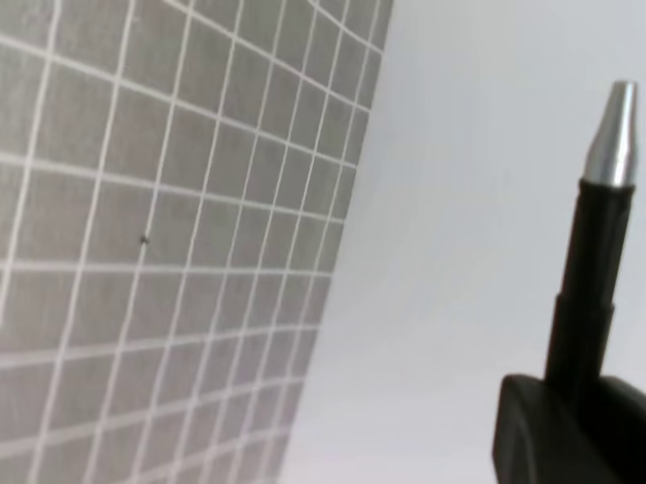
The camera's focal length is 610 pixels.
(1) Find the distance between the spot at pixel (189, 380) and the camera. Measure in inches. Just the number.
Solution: 17.9
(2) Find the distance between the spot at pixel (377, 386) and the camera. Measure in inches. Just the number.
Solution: 20.7
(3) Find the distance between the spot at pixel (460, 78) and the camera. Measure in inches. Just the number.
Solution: 19.0
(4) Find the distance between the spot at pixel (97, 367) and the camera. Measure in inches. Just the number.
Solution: 14.8
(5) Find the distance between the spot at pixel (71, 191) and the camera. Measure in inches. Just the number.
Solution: 12.6
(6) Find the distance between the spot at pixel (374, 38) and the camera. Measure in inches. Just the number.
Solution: 20.1
